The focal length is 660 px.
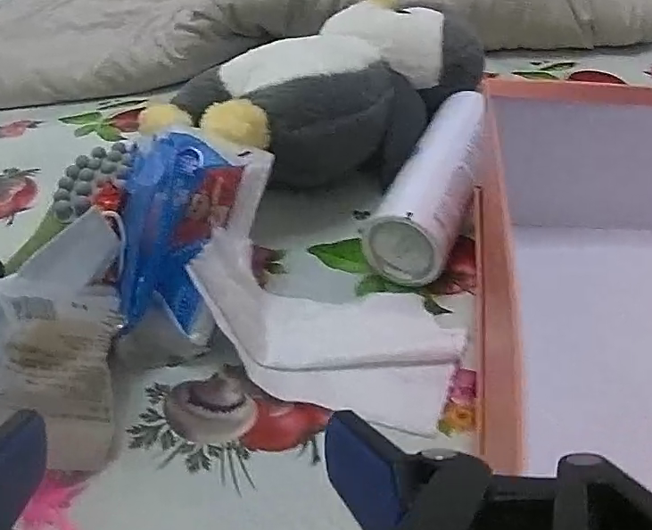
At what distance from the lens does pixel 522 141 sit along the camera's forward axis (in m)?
0.45

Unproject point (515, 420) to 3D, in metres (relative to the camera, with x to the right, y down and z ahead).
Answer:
(0.069, 0.055, 0.227)

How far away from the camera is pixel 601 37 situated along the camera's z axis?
722mm

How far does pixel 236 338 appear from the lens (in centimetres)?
39.3

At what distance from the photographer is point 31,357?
31.7 centimetres

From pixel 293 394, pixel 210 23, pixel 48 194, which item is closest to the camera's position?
pixel 293 394

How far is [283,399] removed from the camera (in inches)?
15.03

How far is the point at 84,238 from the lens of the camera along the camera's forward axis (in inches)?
13.81

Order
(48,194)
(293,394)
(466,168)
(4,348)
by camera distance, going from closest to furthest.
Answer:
(4,348)
(293,394)
(466,168)
(48,194)

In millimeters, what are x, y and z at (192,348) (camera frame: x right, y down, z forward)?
(-82, 52, 402)

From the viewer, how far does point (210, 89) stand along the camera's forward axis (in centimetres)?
52.5

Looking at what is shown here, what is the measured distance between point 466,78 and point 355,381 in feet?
1.01

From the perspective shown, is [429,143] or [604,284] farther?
[429,143]

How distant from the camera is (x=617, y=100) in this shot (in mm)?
420

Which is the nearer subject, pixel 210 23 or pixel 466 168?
pixel 466 168

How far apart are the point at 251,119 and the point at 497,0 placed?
41.1 cm

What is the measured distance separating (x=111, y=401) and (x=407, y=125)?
12.71 inches

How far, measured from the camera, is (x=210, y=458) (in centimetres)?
35.7

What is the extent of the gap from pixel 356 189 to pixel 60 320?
11.45 inches

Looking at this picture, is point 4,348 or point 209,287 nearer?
point 4,348

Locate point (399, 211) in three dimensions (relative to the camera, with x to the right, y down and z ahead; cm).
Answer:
(4.8, -3.4, 43.1)

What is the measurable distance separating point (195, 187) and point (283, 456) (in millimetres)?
166

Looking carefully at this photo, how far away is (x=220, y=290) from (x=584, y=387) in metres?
0.23
